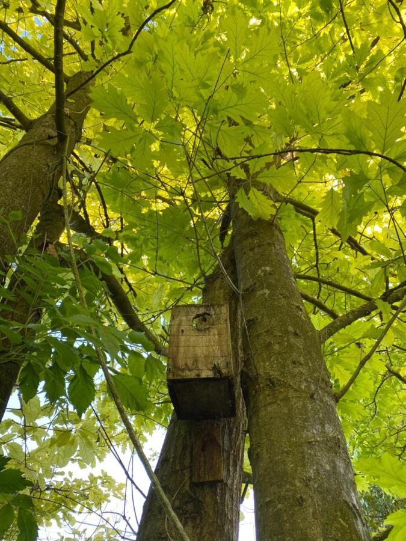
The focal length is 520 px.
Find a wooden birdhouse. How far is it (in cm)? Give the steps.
Position in the image: (200, 362)
Edges: (198, 305), (203, 418)
Size in the image = √((203 - 198)² + (418 - 305)²) = 113 px
True size ≈ 25.4 cm
Depth = focal length · true size / size in the image = 520 · 25.4 / 113 = 116.9 cm
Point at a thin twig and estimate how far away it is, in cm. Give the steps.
Position in the image: (333, 285)
Edges: (295, 273), (373, 299)
Size in the image = √((373 - 295)² + (299 - 273)²) = 82 px
True size ≈ 26.1 cm
Depth = focal length · true size / size in the image = 520 · 26.1 / 82 = 165.5 cm
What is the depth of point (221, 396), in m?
1.158
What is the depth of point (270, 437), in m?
1.015
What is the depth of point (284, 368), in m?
1.115
